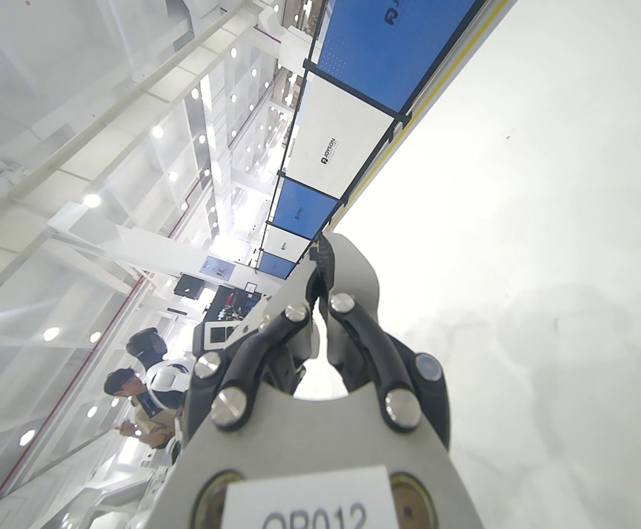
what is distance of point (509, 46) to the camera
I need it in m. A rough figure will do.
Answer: 0.26
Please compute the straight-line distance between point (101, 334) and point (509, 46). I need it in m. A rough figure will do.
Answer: 8.77
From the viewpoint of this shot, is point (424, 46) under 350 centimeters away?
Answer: Yes.
